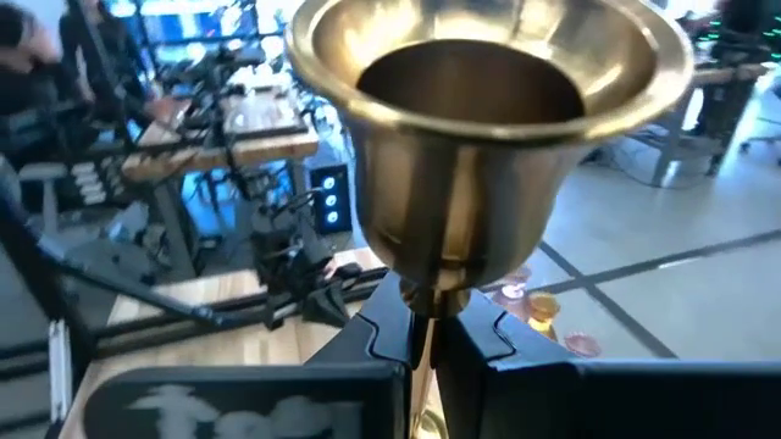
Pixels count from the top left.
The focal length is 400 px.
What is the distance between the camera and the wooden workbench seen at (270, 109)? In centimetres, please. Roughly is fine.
193 cm from the camera.

